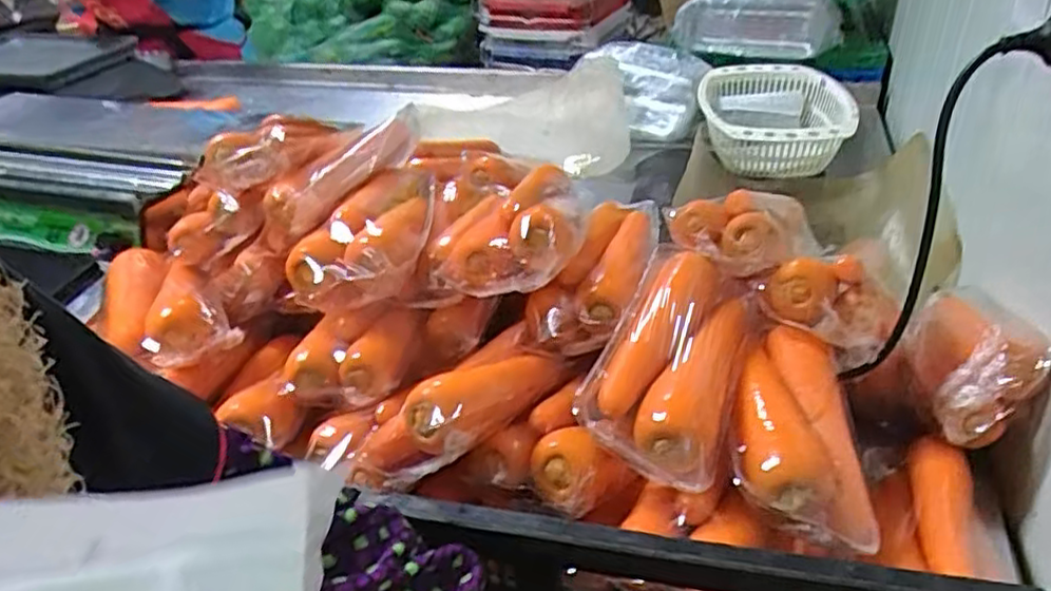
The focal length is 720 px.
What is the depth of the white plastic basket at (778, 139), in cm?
119.5
